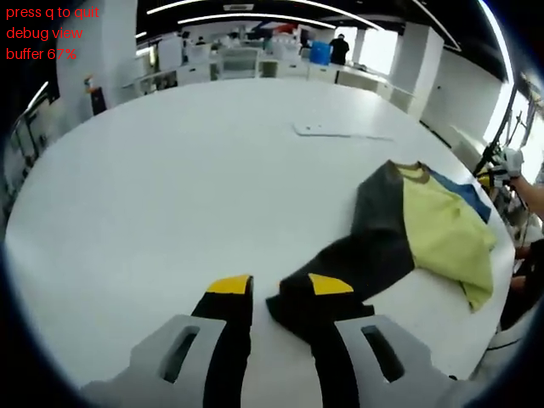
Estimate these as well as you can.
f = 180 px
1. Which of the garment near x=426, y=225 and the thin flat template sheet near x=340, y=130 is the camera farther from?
the thin flat template sheet
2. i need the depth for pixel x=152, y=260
15.5 cm
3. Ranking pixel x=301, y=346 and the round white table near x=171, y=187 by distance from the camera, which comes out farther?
the round white table near x=171, y=187
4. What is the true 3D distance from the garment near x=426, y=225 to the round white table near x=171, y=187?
39.0 cm
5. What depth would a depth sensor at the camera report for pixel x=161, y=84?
183.1 cm
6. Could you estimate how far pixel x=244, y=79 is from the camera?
68.0 cm
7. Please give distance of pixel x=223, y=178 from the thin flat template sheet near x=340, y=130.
29.3 cm
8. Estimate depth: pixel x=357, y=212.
21.1 cm
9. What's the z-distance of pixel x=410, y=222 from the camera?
21.6 cm
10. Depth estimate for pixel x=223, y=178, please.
24.6 cm
